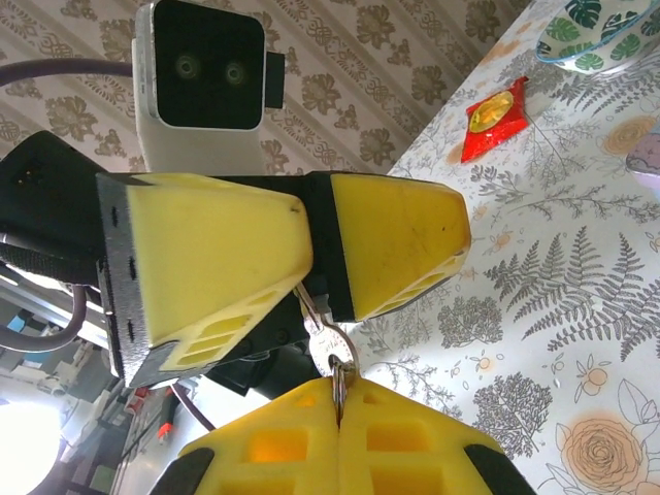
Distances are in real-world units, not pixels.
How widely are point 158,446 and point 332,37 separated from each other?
778 millimetres

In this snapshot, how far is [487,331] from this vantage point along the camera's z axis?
327 millimetres

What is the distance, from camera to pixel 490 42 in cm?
71.6

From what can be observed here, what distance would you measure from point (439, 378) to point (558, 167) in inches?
8.75

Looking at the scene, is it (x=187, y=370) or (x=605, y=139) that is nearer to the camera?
(x=187, y=370)

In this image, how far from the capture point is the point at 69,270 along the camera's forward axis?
0.191 meters

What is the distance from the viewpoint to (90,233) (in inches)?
7.45

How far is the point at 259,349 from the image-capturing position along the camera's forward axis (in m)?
0.150

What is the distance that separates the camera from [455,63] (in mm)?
714

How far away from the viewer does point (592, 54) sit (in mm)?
351

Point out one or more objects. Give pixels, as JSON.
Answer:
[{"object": "key", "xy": [332, 356]}]

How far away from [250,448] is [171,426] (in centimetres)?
77.7

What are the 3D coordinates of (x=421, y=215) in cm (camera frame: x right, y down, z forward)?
(2.4, -0.9, 11.1)

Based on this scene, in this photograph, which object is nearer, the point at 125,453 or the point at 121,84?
the point at 121,84

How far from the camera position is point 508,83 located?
53.1cm

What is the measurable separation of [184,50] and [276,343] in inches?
4.41

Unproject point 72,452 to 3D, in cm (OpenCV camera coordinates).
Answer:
(-74.1, 58.3, 113.3)

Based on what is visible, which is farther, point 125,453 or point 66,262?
point 125,453
